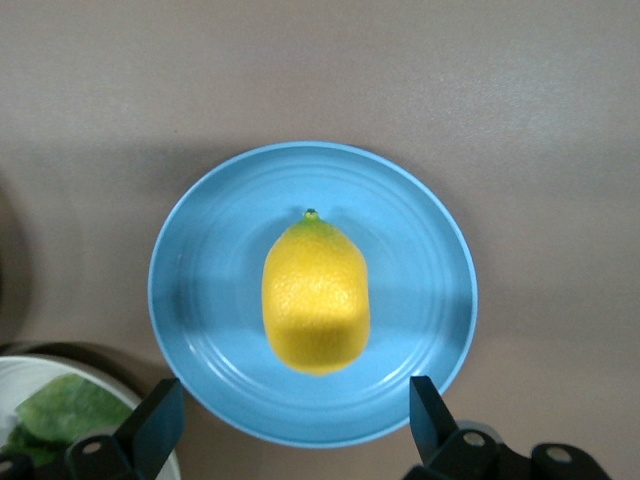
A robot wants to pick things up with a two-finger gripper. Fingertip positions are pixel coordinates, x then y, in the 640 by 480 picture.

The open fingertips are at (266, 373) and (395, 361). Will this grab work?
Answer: No

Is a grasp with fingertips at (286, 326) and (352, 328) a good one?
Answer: No

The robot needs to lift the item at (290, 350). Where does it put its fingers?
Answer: [[248, 289], [386, 285]]

